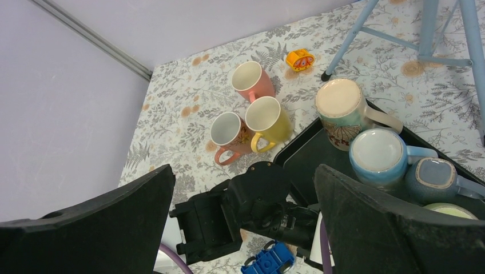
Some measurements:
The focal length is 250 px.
On a slide of this picture viewed from its printed side, which way from the patterned mug at (231,142) is the light blue mug at (381,155), left or right?
1: right
2: left
1: right
Which way, left or right, should a helper shove the light blue mug at (381,155), as seen by the camera, so the gap between it and the gripper shrinks?
1: right
2: left
2: left
